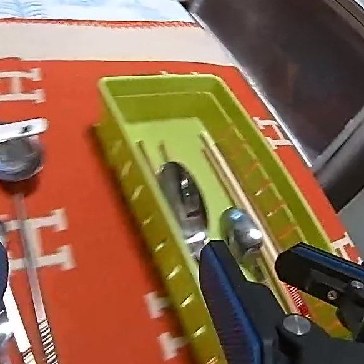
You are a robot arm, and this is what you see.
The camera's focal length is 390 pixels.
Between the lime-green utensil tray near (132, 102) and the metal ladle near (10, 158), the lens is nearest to the metal ladle.
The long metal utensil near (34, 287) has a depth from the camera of 21.2 cm.
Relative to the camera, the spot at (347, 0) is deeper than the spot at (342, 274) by 42.2 cm.
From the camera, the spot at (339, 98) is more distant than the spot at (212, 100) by 34.4 cm.
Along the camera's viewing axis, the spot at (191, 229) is 25.4 cm out.
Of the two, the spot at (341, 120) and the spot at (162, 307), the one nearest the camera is the spot at (162, 307).
